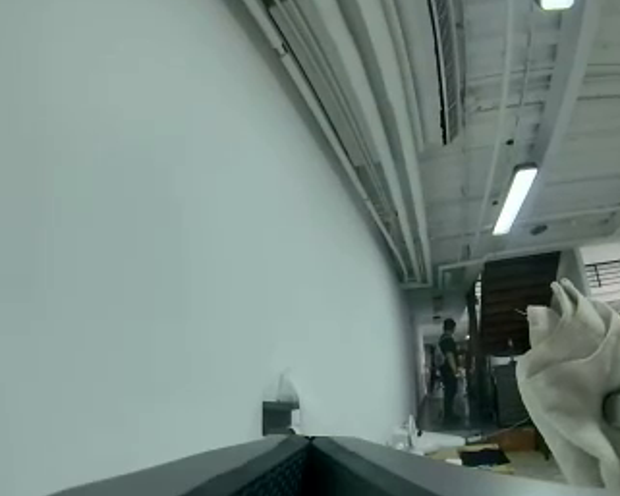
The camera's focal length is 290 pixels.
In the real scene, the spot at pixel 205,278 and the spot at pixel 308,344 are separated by 61.5 centimetres, point to point.
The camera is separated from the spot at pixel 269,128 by 124.9 centimetres.
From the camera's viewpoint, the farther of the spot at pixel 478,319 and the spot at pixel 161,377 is the spot at pixel 478,319.
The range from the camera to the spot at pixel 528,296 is 441.6 centimetres.
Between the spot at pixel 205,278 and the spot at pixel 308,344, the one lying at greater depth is the spot at pixel 308,344.
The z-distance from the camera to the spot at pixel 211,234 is 77.9 centimetres.
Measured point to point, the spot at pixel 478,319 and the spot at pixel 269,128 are 504.2 centimetres apart.
